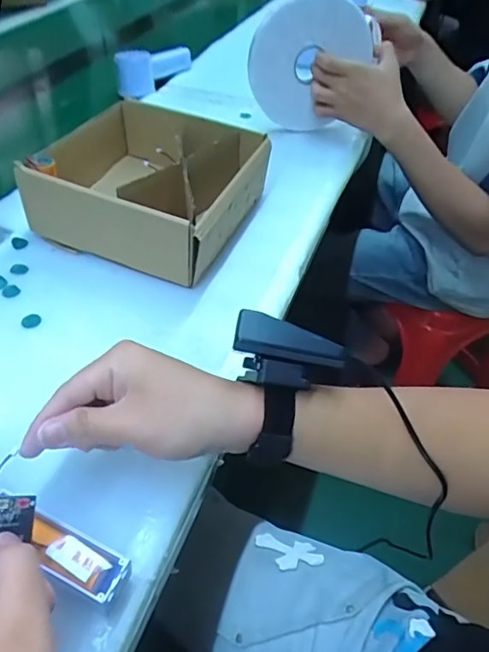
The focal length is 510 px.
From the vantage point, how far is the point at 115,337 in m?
0.443

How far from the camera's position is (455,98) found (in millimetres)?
911

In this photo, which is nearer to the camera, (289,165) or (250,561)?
(250,561)

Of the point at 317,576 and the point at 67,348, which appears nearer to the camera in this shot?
the point at 67,348

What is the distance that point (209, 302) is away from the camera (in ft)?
1.543

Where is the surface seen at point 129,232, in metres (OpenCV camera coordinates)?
(-0.104, -0.085, 0.457)

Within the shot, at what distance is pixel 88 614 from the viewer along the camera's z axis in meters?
0.288

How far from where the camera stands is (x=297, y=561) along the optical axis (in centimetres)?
51.5

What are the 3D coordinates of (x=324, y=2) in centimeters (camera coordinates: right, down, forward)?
(10.0, -40.4, 63.3)

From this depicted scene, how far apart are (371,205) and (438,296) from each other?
25.7 cm

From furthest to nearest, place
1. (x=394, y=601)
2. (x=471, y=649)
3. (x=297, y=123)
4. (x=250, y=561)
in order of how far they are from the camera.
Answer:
(x=297, y=123) > (x=250, y=561) > (x=394, y=601) > (x=471, y=649)

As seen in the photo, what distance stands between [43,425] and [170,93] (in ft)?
2.144

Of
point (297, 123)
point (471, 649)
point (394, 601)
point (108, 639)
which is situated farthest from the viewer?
point (297, 123)

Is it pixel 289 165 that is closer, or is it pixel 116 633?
pixel 116 633

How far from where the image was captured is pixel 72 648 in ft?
0.911

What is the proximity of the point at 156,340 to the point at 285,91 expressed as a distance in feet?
1.356

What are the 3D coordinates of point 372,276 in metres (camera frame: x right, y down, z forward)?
(0.222, -0.085, 0.878)

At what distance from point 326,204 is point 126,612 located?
1.504 feet

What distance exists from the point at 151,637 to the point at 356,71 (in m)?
0.776

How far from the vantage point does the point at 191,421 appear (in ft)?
0.986

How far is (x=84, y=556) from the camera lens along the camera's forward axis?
28.2cm

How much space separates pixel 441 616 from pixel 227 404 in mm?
329

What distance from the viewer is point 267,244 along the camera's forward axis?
530 mm
